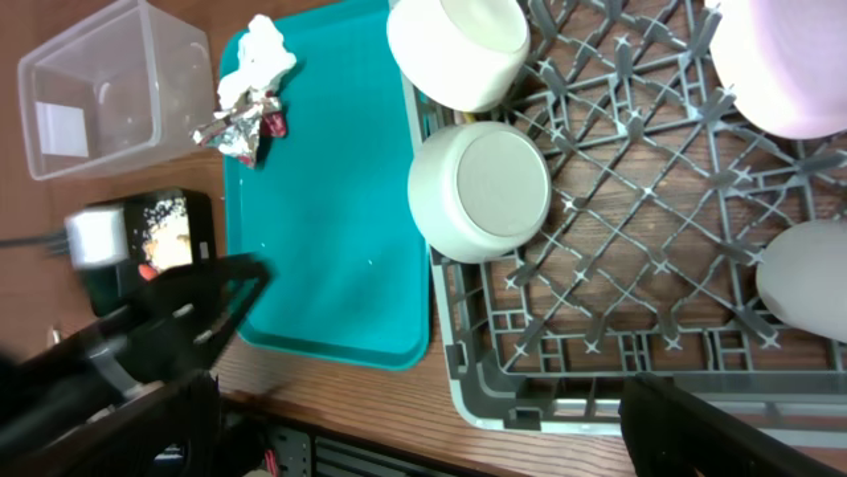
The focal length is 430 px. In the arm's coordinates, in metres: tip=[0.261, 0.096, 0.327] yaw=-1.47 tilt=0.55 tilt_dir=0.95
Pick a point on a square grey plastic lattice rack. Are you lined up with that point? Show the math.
Square grey plastic lattice rack: at (622, 298)
Spot straight below the gripper: (573, 251)
Gap right in the image ≈ 0.042 m
Gap up in the image ≈ -0.039 m
Image right, in the arm's axes = (cos(yaw), sin(yaw)) = (cos(-1.47), sin(-1.47)) = (0.101, -0.995)
Image up, in the arm's axes = (-sin(yaw), cos(yaw)) = (0.995, 0.101)
Move = gap right × image right + gap up × image up = 0.042 × (0.101, -0.995) + (-0.039) × (0.995, 0.101) = (-0.035, -0.046) m
Goal = tip + move = (0.261, 0.096) + (-0.035, -0.046) = (0.226, 0.050) m
Length of the move = √((-0.035)² + (-0.046)²) = 0.058 m
Lined up (within 0.02 m)? 0.058 ≥ 0.02, so no
